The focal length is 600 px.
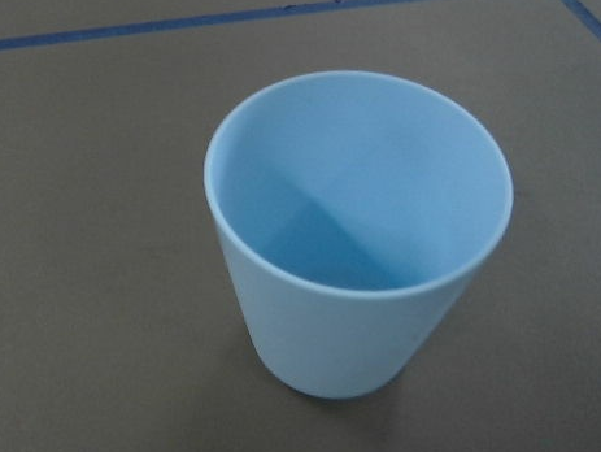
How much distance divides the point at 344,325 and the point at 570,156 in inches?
7.20

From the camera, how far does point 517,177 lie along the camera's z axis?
10.62 inches

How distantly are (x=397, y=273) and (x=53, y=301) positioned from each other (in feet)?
0.414

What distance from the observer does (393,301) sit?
136 millimetres

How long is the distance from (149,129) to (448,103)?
0.153m

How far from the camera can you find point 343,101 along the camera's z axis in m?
0.188

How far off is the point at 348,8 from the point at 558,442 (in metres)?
0.253

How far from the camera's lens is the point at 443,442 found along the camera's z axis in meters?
0.195

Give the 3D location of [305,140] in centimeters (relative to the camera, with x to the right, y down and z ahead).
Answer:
(0.2, -2.7, 19.1)

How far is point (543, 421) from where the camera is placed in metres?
0.200

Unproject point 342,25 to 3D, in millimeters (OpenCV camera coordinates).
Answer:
(23, -111, 337)

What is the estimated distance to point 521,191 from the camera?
0.264m

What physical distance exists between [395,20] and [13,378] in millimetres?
265

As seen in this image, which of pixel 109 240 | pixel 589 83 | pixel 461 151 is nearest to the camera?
pixel 461 151

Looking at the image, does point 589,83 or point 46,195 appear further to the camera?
point 589,83

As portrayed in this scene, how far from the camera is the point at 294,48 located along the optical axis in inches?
12.67

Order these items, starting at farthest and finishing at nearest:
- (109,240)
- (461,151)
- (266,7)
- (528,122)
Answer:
(266,7)
(528,122)
(109,240)
(461,151)

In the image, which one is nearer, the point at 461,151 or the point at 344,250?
the point at 461,151

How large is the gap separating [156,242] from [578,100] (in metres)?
0.217

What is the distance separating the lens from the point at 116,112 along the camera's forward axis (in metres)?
0.286

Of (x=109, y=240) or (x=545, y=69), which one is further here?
(x=545, y=69)

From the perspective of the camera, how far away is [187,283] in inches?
8.98

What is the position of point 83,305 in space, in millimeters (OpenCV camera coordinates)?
(-80, 29, 221)
